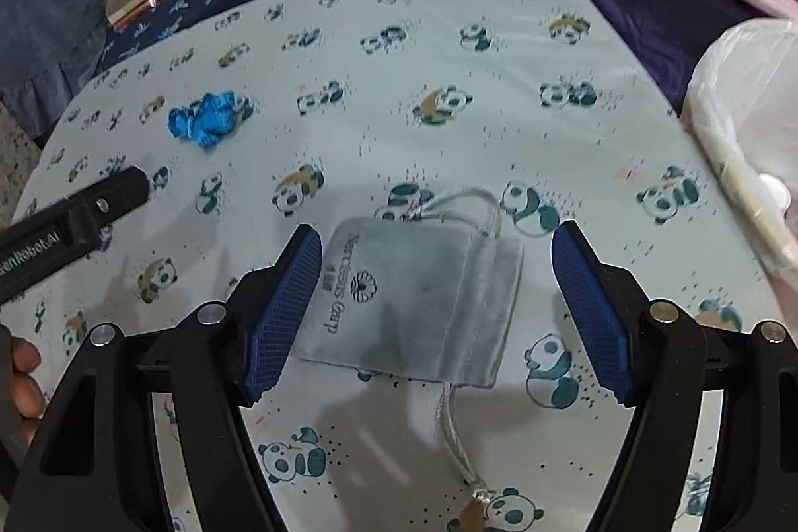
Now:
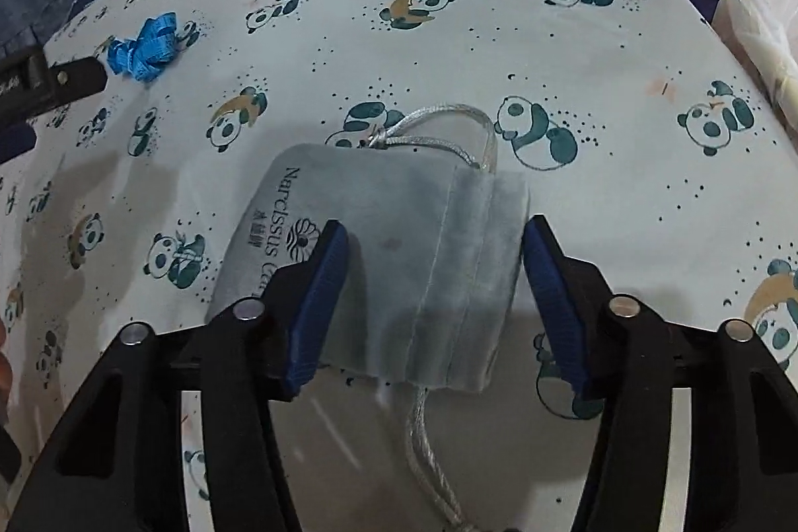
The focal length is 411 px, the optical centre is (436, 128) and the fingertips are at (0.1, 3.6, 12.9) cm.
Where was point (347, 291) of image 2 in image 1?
[395, 319]
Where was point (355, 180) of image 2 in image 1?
[399, 243]
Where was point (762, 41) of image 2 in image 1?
[711, 132]
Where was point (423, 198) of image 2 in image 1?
[448, 256]
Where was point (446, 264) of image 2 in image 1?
[465, 301]
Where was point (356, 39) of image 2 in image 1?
[394, 131]
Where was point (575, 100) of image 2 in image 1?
[560, 184]
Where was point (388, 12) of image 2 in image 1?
[419, 110]
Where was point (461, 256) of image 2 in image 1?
[475, 296]
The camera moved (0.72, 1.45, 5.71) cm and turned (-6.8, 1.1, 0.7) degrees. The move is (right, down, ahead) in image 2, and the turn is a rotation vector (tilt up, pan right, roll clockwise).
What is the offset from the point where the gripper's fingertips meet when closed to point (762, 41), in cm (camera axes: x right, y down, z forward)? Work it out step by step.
Same point in image 1: (711, 132)
Lens distortion: too large to triangulate
Depth by eye ≈ 12.8 cm
Right of the camera ≈ 13.6 cm
Down from the camera ≈ -3.6 cm
Offset = (right, down, depth) - fingertips = (13.6, -3.6, 12.8) - (0.1, 3.6, 12.9) = (13.5, -7.2, -0.1) cm
Between the fingers? no
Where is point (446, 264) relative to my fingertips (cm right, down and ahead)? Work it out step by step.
Same point in image 1: (465, 301)
Lens distortion: too large to triangulate
Depth by eye ≈ 11.1 cm
Right of the camera = (x - centre x) * depth / focal length = (446 - 436) * 11.1 / 411 = 0.3 cm
Down from the camera = (y - centre y) * depth / focal length = (264 - 128) * 11.1 / 411 = 3.7 cm
Offset = (right, down, depth) - fingertips = (0.3, 3.7, 11.1) - (0.1, 3.6, 12.9) = (0.2, 0.1, -1.8) cm
Between the fingers? yes
